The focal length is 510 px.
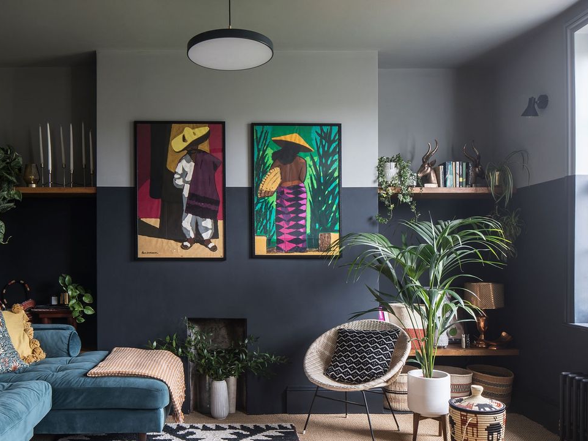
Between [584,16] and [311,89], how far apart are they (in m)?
2.02

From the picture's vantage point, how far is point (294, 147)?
4.38 m

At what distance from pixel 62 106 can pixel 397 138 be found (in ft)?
10.3

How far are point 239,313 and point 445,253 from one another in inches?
68.4

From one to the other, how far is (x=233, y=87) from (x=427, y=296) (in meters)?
2.33

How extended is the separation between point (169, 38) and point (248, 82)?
73cm

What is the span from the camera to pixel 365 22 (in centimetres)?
393

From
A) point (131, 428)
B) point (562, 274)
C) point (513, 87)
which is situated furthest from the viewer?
point (513, 87)

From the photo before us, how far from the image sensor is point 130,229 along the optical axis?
4280mm

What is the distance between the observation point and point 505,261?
14.9 feet

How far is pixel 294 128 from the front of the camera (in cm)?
439

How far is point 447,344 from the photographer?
4497 mm

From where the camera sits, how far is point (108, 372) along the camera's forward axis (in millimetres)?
3317

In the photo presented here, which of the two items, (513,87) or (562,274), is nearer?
(562,274)

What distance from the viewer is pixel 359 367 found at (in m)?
3.80

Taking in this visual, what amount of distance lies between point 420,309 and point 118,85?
10.0 ft

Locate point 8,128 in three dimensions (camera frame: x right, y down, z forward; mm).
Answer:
(-2634, -850, 4592)

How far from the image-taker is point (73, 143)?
4602mm

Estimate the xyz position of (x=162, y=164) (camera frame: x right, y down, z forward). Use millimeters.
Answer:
(-1122, -476, 4307)

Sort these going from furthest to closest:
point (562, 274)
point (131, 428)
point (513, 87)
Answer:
point (513, 87), point (562, 274), point (131, 428)

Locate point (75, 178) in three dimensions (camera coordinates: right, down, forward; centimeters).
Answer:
(-200, -38, 458)

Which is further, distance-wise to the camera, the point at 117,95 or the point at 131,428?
the point at 117,95

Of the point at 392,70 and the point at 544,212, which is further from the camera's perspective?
the point at 392,70
